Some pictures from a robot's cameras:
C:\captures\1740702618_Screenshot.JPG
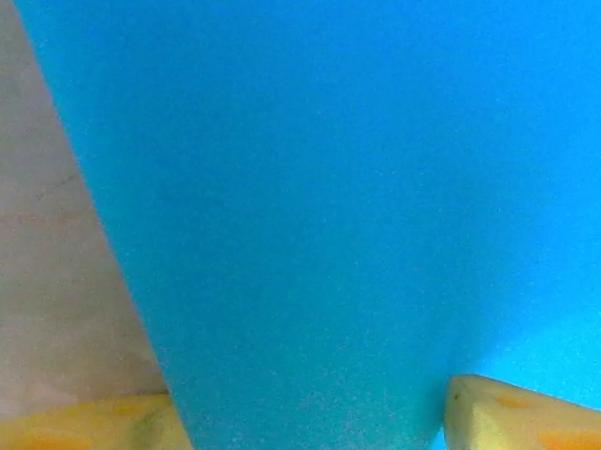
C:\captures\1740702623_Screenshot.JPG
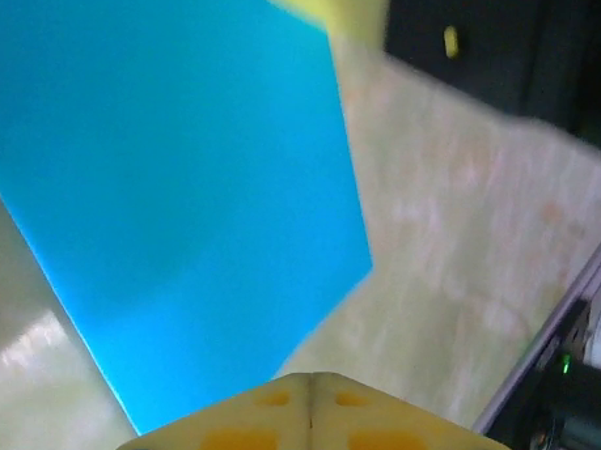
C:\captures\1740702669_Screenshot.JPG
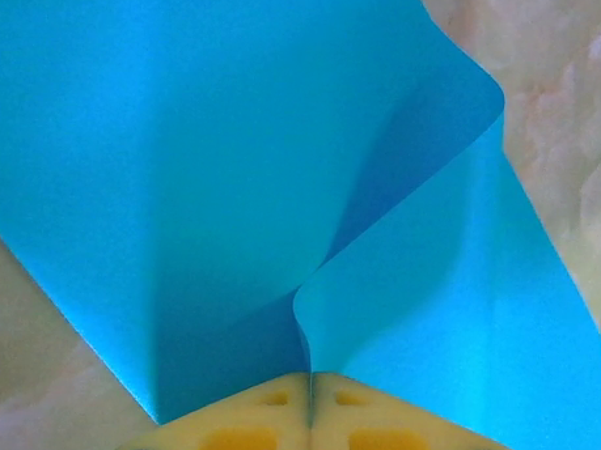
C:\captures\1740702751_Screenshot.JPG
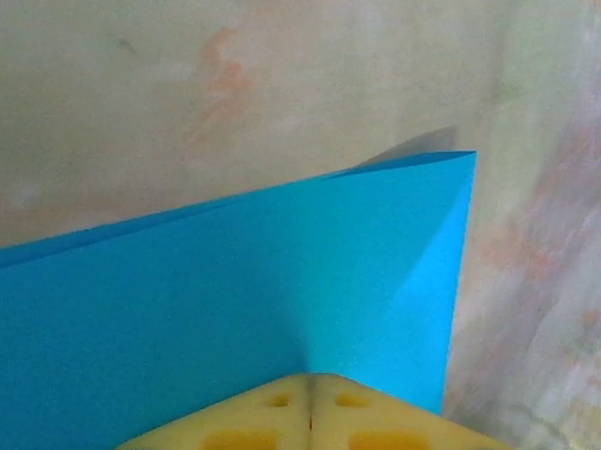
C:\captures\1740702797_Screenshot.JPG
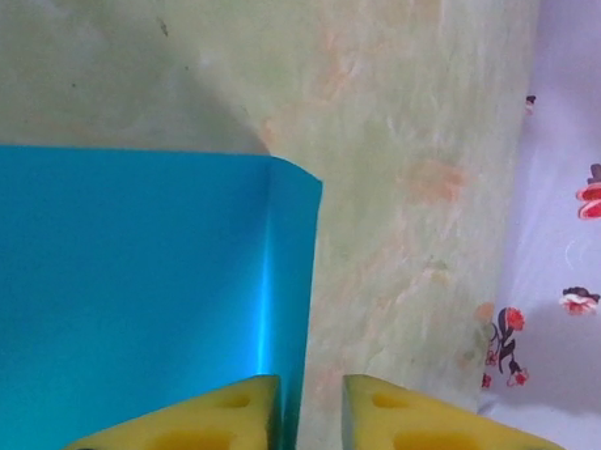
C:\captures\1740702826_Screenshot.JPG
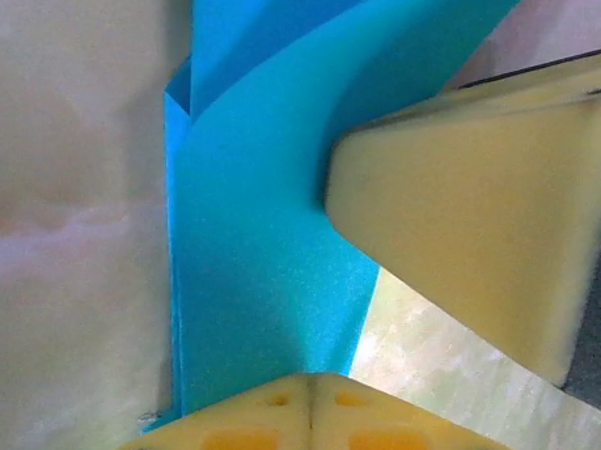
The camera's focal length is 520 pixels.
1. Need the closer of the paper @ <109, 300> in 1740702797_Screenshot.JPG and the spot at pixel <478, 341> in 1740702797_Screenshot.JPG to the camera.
The paper @ <109, 300> in 1740702797_Screenshot.JPG.
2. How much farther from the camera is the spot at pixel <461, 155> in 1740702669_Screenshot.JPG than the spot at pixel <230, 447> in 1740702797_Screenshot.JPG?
5.1cm.
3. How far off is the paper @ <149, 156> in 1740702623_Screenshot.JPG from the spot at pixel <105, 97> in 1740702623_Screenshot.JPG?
1.6cm.
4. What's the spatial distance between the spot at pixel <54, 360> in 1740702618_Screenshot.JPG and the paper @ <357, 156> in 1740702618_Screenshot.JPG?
5.2cm.
